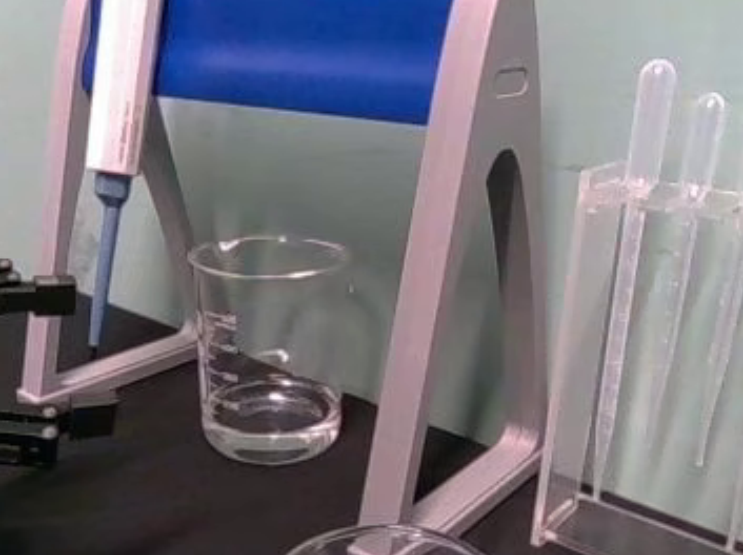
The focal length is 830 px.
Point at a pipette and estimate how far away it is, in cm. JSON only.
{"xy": [655, 83], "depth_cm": 33.0}
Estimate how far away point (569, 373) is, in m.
0.386
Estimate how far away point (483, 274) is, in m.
0.481
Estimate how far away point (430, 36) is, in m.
0.350
